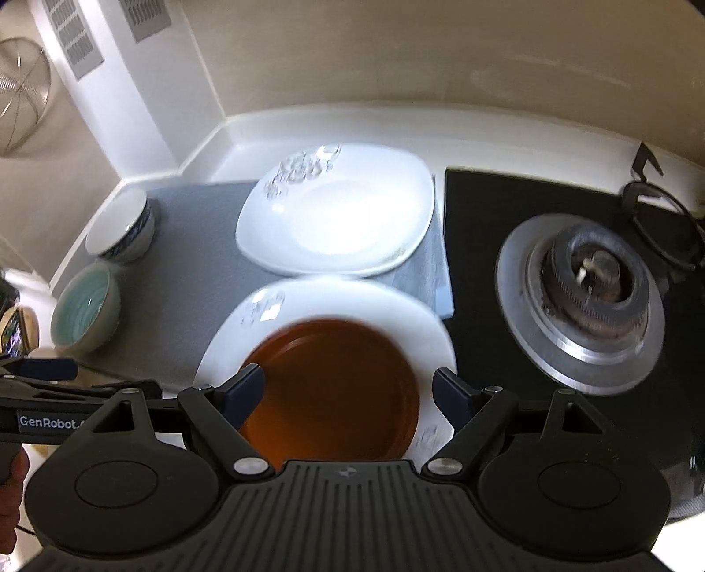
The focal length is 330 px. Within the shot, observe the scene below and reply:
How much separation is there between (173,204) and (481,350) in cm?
45.7

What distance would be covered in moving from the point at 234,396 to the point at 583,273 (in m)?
0.29

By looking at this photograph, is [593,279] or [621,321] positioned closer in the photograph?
[621,321]

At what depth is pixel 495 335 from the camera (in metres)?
0.27

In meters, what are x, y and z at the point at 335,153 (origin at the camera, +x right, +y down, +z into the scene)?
(-0.024, -0.191, 0.408)

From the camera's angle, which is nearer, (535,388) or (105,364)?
(535,388)

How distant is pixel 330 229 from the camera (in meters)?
0.36

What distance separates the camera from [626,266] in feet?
0.79

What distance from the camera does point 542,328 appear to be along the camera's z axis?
0.26 meters

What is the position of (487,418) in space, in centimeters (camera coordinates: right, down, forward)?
(3.4, 3.1, 7.5)

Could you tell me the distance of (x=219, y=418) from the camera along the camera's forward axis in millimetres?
74

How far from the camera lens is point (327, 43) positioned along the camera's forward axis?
35.4 cm

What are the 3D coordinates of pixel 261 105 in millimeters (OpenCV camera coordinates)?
(-149, -312, 456)

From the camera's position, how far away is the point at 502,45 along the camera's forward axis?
306mm

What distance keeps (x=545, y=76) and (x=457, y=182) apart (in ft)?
0.73

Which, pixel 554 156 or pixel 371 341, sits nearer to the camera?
pixel 371 341

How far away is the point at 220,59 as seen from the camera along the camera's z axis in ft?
1.24

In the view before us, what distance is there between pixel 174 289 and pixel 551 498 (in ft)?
1.31

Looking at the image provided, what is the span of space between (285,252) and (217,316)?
0.10m

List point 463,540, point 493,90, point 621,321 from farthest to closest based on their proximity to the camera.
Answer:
point 493,90 → point 621,321 → point 463,540

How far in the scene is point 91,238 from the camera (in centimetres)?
35.8

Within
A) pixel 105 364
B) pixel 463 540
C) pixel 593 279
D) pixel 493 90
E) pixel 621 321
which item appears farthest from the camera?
pixel 493 90

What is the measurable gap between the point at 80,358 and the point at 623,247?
64.4cm
